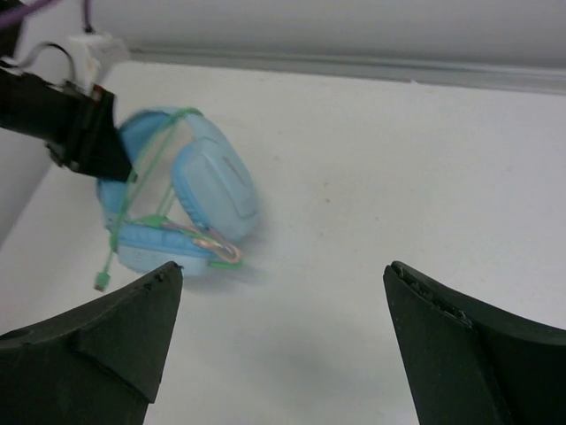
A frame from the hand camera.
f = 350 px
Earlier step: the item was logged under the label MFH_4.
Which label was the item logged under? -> MFH_4
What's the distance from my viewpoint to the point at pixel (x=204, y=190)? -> About 13.2 inches
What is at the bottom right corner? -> A black gripper finger
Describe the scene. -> A pale, mostly empty flat surface is seen between two dark gripper fingers in the foreground. On the left, another dark mechanical part is next to a blurry light blue padded object with green strips or cords. A grey band runs along the far edge of the surface.
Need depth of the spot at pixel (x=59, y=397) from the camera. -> About 2.7 inches
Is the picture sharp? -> No, it's rather blurry
